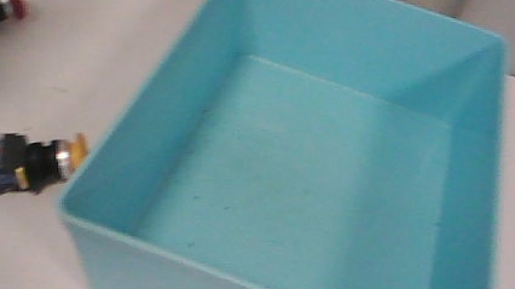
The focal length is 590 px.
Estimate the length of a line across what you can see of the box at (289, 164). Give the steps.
True span ≈ 23.8 cm
Edges: (134, 102), (493, 246)
Span in the image = √((493 - 134)² + (246 - 102)²) = 387 px
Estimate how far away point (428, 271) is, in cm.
45.7
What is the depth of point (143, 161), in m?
0.407
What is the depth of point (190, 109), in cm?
47.5
